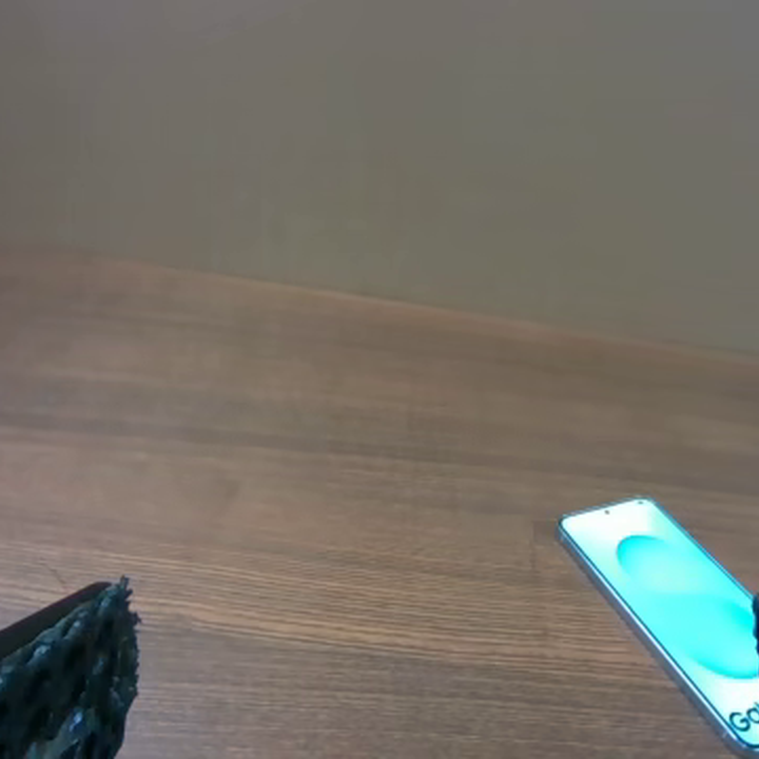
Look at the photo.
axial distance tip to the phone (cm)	20
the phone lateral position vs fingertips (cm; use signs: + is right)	10
